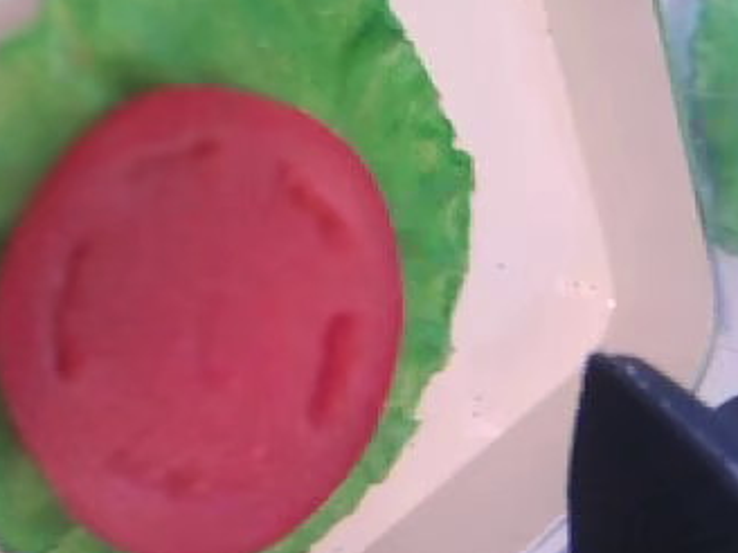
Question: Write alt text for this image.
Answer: Close-up of a tomato slice on lettuce in a pale tray.

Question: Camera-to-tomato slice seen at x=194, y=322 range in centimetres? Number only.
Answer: 18.2

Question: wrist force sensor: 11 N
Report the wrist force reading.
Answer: The wrist force sensor reads 11 N.

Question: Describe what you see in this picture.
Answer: A round red tomato slice rests on a green lettuce leaf in a pale, angular tray, with a dark gripper part at the lower right and more green at the right edge.

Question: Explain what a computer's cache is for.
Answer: A cache keeps recently or often used data close at hand so it can be fetched faster.

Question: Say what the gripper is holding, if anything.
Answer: Nothing that can be seen

